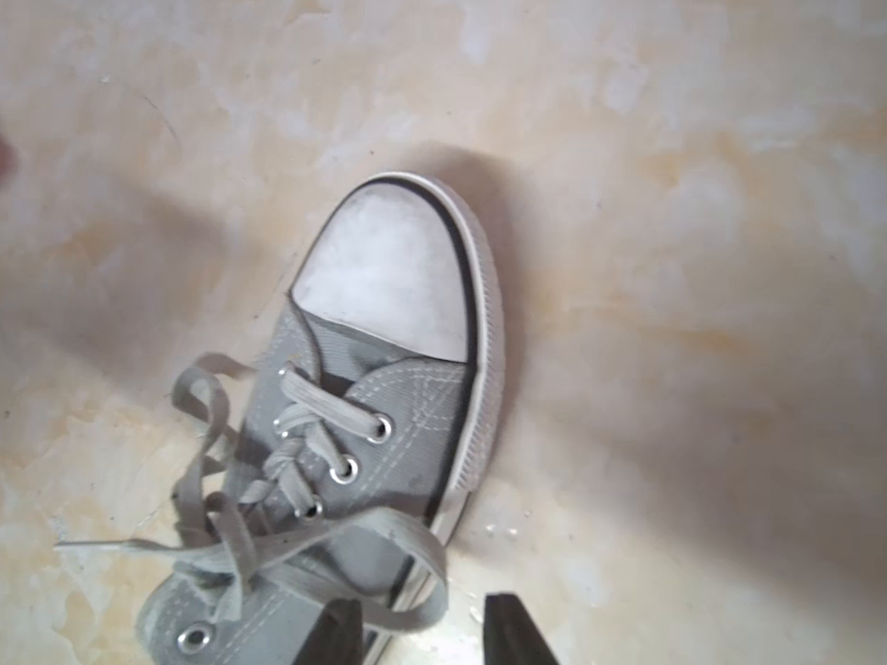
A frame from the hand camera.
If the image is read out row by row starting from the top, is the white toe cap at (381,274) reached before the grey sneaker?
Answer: yes
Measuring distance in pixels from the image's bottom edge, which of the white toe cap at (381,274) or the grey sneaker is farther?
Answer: the white toe cap
